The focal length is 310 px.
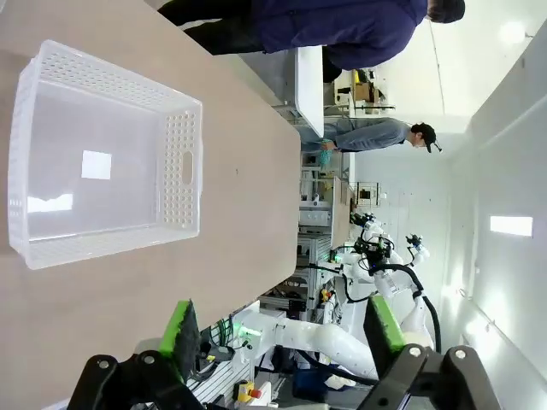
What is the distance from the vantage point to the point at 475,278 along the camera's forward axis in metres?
3.502

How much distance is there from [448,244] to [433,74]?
263.1 centimetres

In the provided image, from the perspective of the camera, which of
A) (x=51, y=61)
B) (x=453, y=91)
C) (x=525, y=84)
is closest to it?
(x=51, y=61)

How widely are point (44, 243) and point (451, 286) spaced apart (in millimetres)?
5099

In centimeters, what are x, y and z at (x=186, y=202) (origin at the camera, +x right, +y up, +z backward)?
(-13.4, 1.1, -46.6)

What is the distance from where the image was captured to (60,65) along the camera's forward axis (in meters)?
0.243

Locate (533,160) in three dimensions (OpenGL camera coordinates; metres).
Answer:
(2.554, 0.483, -2.235)

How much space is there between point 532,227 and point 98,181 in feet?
10.942

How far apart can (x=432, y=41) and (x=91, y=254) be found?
14.727 ft

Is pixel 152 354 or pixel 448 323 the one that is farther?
pixel 448 323

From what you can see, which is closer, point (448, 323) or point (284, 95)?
point (284, 95)

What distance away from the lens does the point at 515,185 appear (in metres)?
2.616

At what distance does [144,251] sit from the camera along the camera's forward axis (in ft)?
1.498

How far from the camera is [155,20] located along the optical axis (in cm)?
42.4

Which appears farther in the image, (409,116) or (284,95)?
(409,116)

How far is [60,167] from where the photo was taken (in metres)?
0.306

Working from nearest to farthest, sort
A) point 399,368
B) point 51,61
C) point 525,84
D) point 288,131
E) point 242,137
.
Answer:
1. point 399,368
2. point 51,61
3. point 242,137
4. point 288,131
5. point 525,84

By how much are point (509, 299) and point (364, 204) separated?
2.200 metres

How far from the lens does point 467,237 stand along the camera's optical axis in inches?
155.90

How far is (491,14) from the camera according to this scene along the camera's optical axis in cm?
265.1

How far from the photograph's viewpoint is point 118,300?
399 millimetres

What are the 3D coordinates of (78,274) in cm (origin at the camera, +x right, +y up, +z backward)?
(-24.8, -8.3, -33.4)

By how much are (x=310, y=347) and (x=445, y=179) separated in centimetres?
439.3
